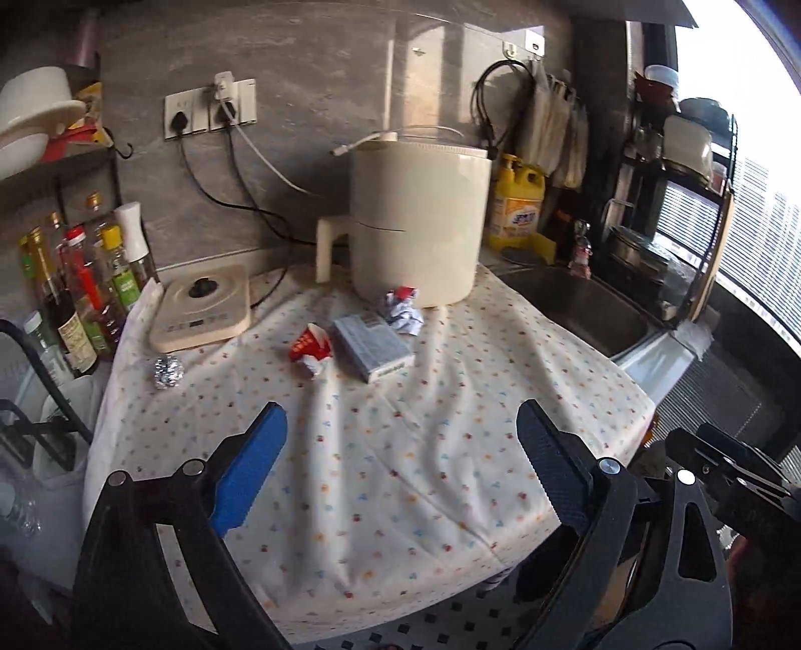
[request] Find the distance between the dotted cloth at (400, 449) and the cream appliance at (418, 220).
(A) 28.7 cm
(B) 19.3 cm
[reply] A
[request] The dotted cloth and the flat cream scale: which one is nearer to the camera?
(A) the flat cream scale
(B) the dotted cloth
[reply] B
[request] Nearer to camera: the bench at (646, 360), or the foil ball at (167, 372)?
(A) the bench
(B) the foil ball
[reply] B
[request] 16 cm of clearance, enough for the small grey box?
(A) Yes
(B) No
[reply] A
[request] What's the length of the vector from the red-and-white wrapper at (310, 347) to the crumpled paper ball at (404, 311)?
(A) 3.5 cm
(B) 1.8 cm
(C) 6.8 cm
(D) 13.1 cm
[reply] D
